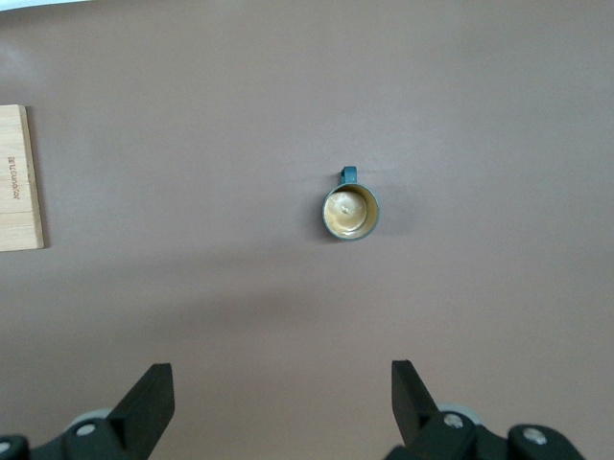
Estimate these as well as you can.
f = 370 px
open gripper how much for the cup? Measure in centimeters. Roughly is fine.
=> Approximately 9cm.
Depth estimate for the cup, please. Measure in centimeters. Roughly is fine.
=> The depth is 61cm.
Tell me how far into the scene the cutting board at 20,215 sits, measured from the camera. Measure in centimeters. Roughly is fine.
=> Depth: 61cm.
